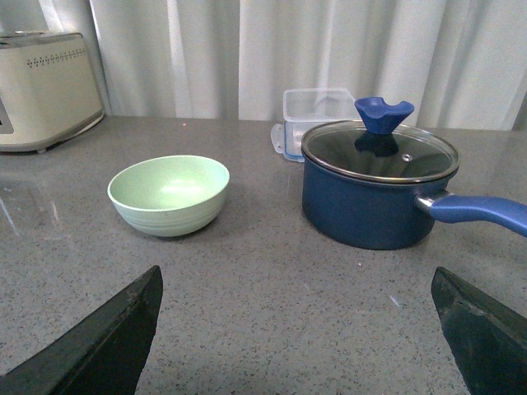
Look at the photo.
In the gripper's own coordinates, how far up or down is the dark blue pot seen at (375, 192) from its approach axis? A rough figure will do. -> down: 8 centimetres
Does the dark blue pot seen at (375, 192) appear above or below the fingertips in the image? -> above
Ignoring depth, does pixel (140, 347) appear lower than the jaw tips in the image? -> yes
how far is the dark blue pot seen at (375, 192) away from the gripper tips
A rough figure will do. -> 23 centimetres
